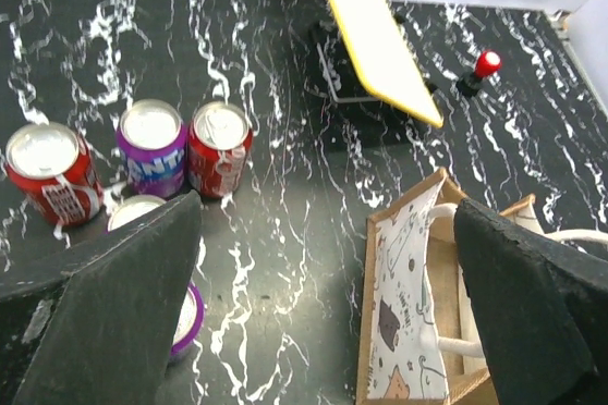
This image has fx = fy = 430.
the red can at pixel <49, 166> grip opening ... 6.5 cm
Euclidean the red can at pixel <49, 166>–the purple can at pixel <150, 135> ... 8.5 cm
